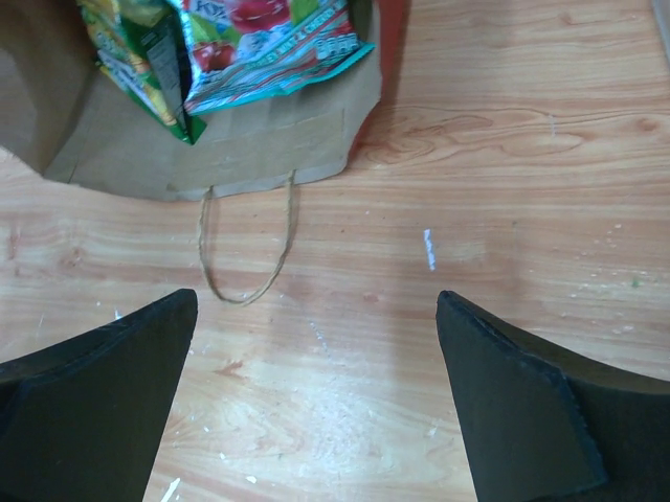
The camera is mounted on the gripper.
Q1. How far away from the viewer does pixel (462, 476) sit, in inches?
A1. 8.7

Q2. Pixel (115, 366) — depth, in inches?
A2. 3.8

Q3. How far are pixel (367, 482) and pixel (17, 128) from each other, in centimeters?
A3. 33.2

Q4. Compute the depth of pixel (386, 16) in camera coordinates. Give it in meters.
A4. 0.285

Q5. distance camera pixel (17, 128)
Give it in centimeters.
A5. 28.3

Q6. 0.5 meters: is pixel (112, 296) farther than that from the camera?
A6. No

